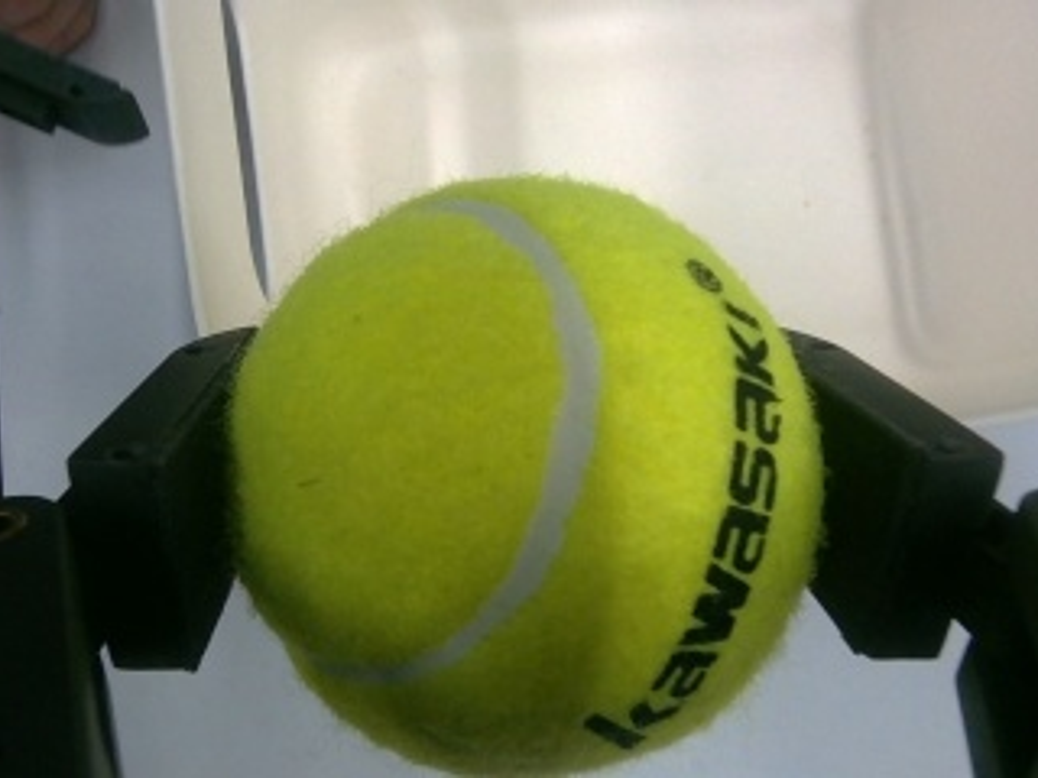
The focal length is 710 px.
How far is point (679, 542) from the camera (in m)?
0.064
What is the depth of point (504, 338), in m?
0.067
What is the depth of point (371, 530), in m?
0.067
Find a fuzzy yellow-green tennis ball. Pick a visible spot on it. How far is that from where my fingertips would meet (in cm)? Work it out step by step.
Where the fingertips would meet: pixel (505, 429), depth ≈ 11.2 cm
Fuzzy yellow-green tennis ball: pixel (523, 436), depth ≈ 6.4 cm
Forward = object depth - fingertip depth = 6.4 - 11.2 = -4.8 cm
Right of the fingertips ≈ -0.2 cm
Down from the fingertips ≈ -0.2 cm
Straight-line distance = sqrt(forward^2 + right^2 + down^2) = sqrt((-4.8)^2 + (-0.2)^2 + (-0.2)^2) = 4.8 cm
